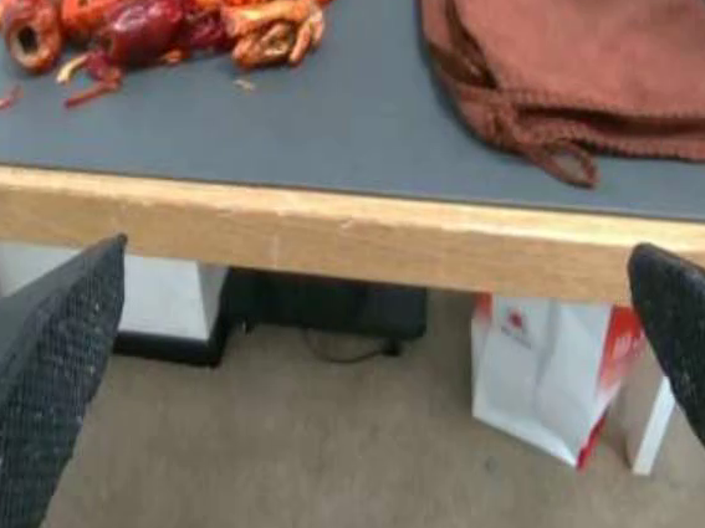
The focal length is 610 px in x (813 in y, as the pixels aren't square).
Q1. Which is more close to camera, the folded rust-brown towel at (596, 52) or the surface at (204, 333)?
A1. The folded rust-brown towel at (596, 52) is nearer.

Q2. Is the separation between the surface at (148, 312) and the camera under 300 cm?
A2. yep

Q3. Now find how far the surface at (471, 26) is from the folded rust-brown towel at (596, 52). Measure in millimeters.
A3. Estimated: 59 mm.

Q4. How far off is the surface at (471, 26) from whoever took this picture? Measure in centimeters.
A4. Roughly 30.1 cm from the viewpoint.

